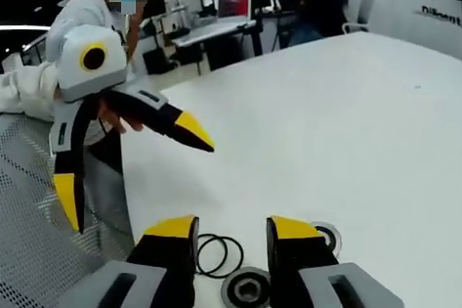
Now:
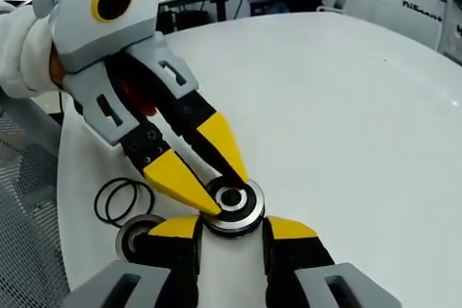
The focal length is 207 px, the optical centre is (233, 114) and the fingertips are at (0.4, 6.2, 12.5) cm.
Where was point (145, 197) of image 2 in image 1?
[235, 251]
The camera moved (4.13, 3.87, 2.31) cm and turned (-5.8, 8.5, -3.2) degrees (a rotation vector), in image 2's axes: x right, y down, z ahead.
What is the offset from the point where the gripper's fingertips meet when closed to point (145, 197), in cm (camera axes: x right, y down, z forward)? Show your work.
In image 1: (235, 251)
Lens distortion: too large to triangulate
Depth by eye ≈ 14.3 cm
Right of the camera ≈ -6.9 cm
Down from the camera ≈ 6.5 cm
From the fingertips = (right, down, depth) - fingertips = (-6.9, 6.5, 14.3) - (0.4, 6.2, 12.5) = (-7.3, 0.3, 1.8) cm
Is that point where the fingertips would close? no
